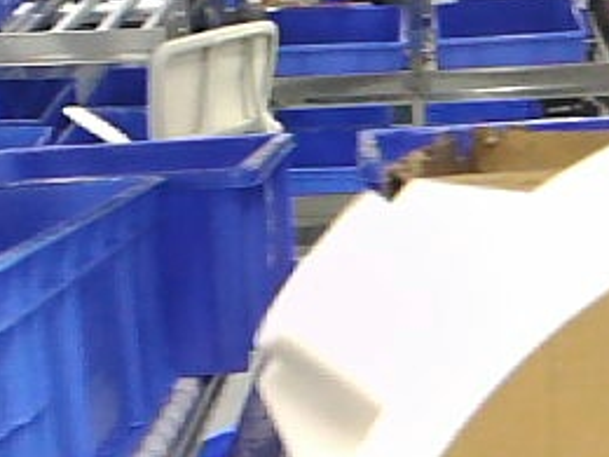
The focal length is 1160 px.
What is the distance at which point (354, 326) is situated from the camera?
0.376 ft

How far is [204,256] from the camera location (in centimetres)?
93.9

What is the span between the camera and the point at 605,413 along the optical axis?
57.8 cm

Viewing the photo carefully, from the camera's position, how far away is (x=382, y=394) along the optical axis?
10.4 cm

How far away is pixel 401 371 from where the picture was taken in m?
0.104

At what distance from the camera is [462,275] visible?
4.13 inches

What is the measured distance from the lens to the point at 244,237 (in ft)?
3.084

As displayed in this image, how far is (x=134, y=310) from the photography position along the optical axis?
2.582 feet
